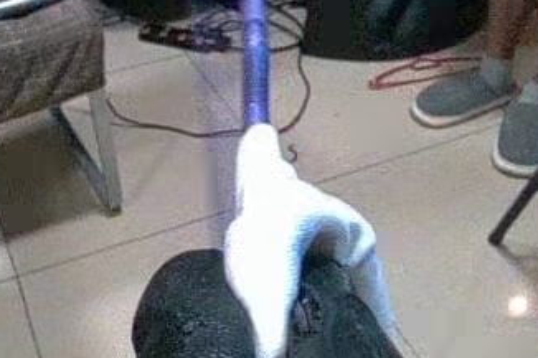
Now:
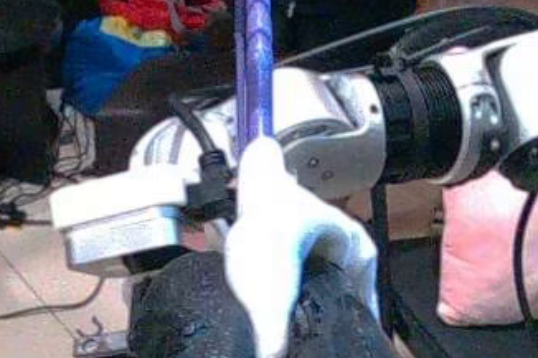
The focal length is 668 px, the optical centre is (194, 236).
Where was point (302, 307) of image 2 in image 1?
on the gripper
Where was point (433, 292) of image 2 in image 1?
out of view
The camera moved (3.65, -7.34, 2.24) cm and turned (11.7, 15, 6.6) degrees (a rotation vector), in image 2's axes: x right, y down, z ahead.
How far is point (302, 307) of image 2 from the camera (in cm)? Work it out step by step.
In image 1: it moves with the camera, so can't triangulate
Depth ≈ 7.8 cm
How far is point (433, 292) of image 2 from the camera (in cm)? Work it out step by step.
In image 1: out of view, so can't triangulate
Depth ≈ 93.1 cm
